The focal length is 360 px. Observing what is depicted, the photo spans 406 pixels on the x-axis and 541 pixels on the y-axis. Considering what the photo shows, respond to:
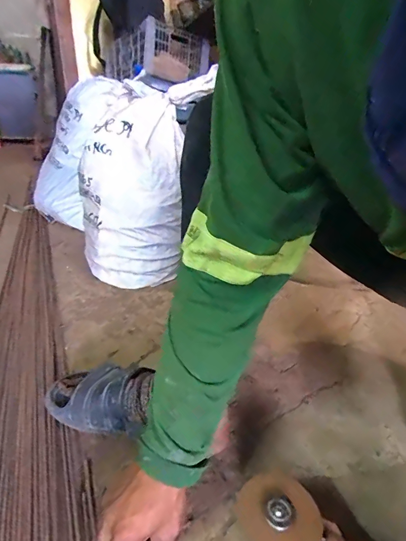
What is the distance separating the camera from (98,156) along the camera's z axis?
2.811 feet

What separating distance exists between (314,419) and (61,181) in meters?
1.066

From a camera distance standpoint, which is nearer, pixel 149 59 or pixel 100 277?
pixel 100 277

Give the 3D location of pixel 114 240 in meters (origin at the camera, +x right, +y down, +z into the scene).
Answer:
(-0.213, -0.072, 0.860)

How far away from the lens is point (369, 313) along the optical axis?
0.830 meters

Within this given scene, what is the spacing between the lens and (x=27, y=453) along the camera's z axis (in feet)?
1.622

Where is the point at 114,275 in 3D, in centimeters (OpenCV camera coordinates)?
(-22.8, 1.3, 91.9)

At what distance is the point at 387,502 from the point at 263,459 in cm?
16.0

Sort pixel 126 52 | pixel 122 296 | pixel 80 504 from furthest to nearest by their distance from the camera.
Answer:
pixel 126 52 → pixel 122 296 → pixel 80 504

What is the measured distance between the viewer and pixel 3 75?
2.161 m

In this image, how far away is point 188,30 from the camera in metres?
1.403

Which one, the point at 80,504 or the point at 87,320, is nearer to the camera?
the point at 80,504

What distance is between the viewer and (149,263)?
900 millimetres

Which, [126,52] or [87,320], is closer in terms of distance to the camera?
[87,320]

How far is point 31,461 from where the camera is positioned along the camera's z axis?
486mm

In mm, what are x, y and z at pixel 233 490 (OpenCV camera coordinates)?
(39, 286, 463)

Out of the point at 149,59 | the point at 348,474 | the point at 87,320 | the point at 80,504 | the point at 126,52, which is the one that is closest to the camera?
the point at 80,504

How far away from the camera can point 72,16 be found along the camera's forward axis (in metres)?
1.630

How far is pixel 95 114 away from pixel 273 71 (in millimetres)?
1084

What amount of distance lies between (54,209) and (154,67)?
2.106 feet

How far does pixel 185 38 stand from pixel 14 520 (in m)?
1.562

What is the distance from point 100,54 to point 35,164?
82.2cm

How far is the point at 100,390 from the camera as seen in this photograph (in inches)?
20.83
